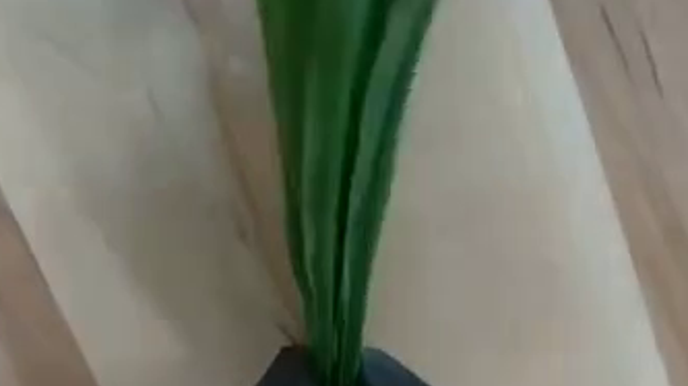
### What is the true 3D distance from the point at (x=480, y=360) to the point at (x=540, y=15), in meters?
0.051m

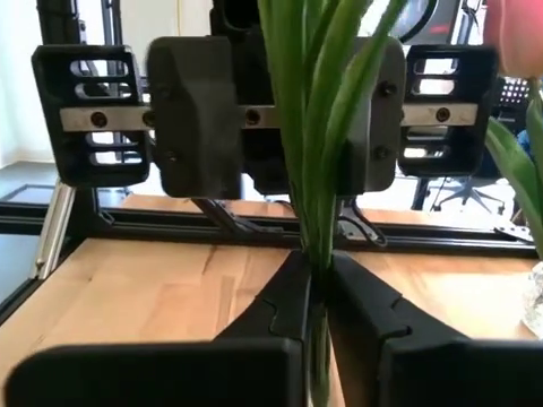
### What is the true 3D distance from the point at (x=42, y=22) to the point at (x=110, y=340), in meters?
0.380m

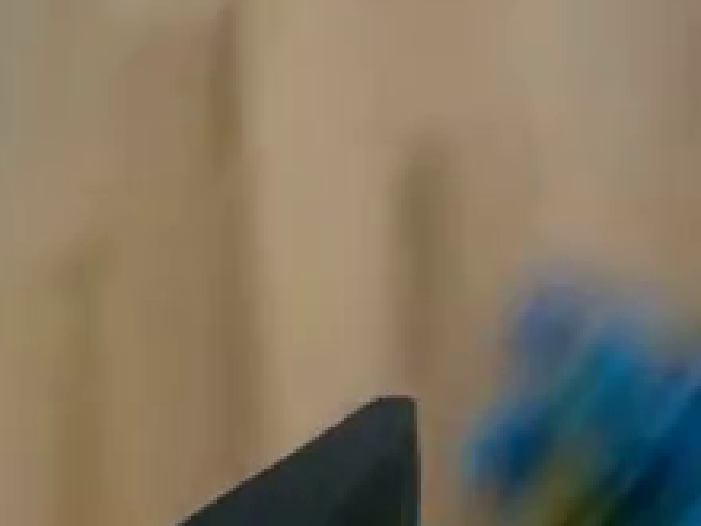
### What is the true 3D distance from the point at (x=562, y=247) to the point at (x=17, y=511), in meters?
0.173m

